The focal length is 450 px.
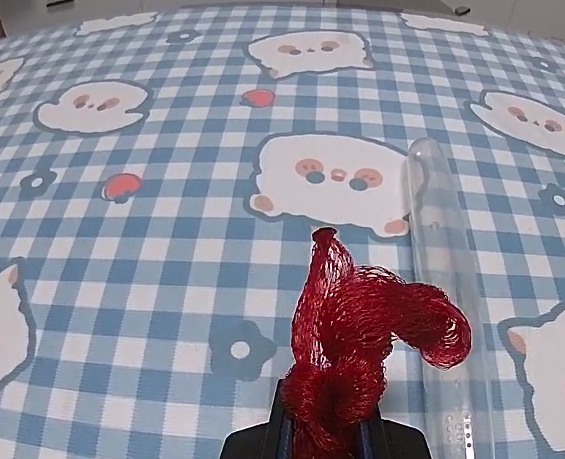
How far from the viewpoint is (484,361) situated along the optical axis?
187 millimetres

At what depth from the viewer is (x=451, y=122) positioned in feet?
0.98

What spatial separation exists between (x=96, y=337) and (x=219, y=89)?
0.669 feet

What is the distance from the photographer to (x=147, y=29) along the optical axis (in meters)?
0.41

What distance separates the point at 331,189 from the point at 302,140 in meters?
0.05

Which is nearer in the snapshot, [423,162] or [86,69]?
[423,162]

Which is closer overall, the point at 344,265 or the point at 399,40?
the point at 344,265

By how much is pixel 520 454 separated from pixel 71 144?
331 mm

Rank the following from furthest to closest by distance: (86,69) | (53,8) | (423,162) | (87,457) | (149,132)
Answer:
(53,8)
(86,69)
(149,132)
(423,162)
(87,457)

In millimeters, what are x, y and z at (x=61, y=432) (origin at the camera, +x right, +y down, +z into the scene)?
(-102, 87, 171)

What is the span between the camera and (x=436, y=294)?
119 mm

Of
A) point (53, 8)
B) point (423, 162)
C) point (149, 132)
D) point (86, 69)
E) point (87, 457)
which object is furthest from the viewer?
point (53, 8)

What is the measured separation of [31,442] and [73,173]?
0.17 meters

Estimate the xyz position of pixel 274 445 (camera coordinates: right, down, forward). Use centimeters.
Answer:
(-0.2, 4.2, 8.0)

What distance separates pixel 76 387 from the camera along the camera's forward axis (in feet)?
0.61

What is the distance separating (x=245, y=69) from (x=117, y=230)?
17.3 centimetres

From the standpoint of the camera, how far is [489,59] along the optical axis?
36.4 cm

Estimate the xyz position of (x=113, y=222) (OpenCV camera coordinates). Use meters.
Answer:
(-0.097, -0.006, 0.246)

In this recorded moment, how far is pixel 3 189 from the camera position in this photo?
0.895ft

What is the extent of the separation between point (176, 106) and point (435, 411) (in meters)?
0.26

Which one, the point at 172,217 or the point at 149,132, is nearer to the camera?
the point at 172,217

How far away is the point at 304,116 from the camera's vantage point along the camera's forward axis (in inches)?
11.88

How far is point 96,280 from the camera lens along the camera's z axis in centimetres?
22.2
